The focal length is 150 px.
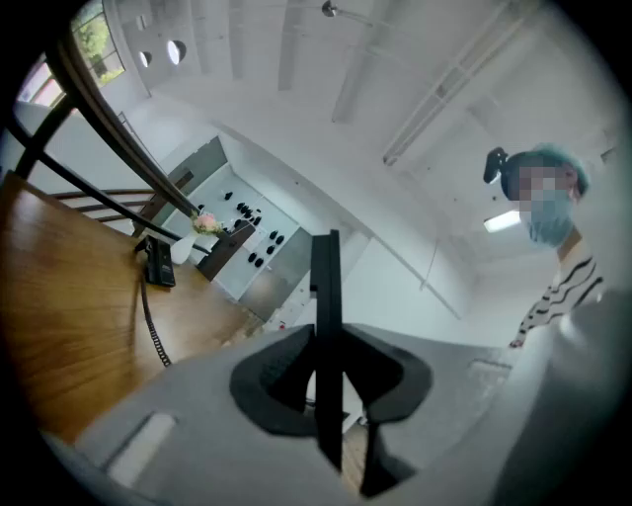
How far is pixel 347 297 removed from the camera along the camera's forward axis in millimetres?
1700

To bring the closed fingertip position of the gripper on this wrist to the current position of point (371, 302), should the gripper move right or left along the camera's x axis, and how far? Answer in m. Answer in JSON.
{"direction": "right", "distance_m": 0.596}

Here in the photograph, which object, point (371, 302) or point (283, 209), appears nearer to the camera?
point (371, 302)

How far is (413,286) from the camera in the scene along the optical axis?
6.397ft

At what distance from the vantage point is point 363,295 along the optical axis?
1.751 m

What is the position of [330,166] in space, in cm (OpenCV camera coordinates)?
(10.4, -124.2, 199.0)

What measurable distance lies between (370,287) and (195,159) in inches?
169.56

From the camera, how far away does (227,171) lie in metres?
3.477

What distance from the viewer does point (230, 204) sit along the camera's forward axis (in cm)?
351.5

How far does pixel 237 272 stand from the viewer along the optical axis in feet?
10.659

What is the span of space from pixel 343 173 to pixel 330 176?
21.9 cm

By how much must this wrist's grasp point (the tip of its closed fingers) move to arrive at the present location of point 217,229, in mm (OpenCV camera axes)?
(-579, -174, 597)

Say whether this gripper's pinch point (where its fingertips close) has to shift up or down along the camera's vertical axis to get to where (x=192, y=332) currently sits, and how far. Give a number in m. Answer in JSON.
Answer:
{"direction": "down", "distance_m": 0.200}

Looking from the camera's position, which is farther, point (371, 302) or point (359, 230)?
point (359, 230)

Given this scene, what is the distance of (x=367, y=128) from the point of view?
2107mm

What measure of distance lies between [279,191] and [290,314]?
3.154m

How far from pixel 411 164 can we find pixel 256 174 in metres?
3.855

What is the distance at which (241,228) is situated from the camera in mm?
1556

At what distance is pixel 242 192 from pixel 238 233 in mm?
2871

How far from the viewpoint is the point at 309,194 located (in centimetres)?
389.9

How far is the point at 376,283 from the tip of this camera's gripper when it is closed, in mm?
1874

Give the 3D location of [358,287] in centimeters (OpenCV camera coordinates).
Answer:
(43.6, 42.7, 176.1)

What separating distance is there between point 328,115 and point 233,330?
11.103 feet

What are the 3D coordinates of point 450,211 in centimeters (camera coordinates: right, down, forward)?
(237.6, -74.7, 223.4)
